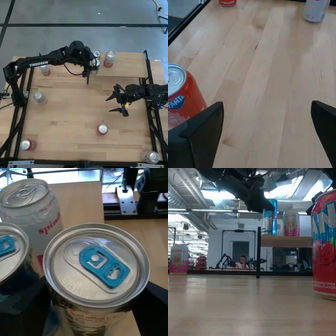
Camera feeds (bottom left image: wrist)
- jaw tip to the blue-tabbed can @ (96,277) distance: 3 cm.
